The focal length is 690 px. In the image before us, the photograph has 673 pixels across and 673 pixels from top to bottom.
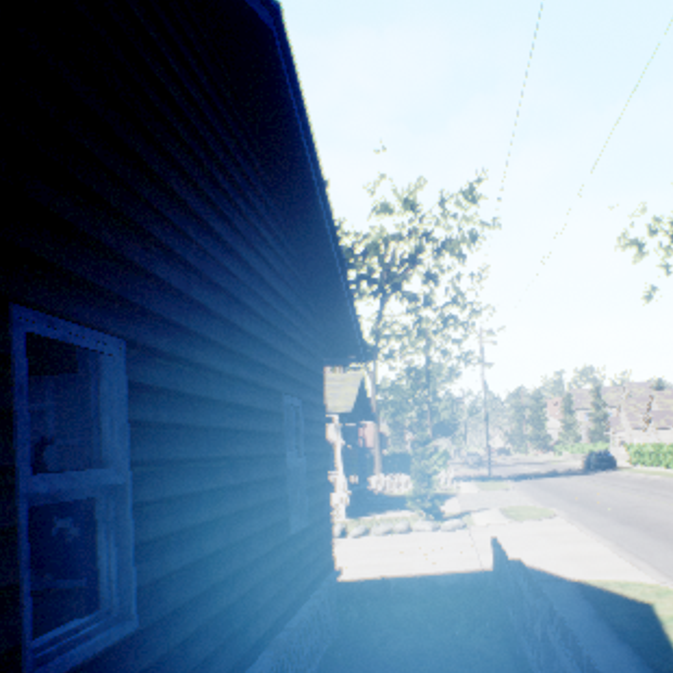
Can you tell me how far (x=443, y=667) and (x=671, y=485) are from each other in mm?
29123

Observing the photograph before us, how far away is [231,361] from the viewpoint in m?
6.26

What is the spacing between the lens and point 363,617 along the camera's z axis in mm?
11334

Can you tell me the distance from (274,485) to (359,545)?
14208 millimetres

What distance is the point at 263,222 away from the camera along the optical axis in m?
7.96

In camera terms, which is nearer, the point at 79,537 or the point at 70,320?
the point at 70,320

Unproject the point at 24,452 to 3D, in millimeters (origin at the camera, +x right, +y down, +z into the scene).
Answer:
(-1257, 504, 3161)

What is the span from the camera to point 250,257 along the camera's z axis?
7.26 m

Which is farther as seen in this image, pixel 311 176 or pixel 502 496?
pixel 502 496

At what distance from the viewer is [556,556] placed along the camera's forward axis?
596 inches

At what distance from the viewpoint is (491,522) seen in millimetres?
22989

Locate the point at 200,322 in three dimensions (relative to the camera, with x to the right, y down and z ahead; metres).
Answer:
(-0.97, -0.07, 5.58)

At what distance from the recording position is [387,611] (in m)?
11.8

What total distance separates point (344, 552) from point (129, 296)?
652 inches

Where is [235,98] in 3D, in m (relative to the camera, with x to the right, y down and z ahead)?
(-0.88, -2.22, 7.26)

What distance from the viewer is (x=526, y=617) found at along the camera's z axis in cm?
808

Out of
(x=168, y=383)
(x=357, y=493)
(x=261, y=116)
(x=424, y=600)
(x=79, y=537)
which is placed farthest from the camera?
(x=357, y=493)

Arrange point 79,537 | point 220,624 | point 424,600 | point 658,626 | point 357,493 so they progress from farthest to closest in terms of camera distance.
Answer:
point 357,493 → point 424,600 → point 79,537 → point 658,626 → point 220,624

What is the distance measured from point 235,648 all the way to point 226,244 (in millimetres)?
3392

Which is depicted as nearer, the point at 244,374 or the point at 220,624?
the point at 220,624

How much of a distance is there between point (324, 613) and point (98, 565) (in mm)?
6664

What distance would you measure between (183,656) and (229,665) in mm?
976

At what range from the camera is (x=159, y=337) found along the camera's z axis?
476 cm
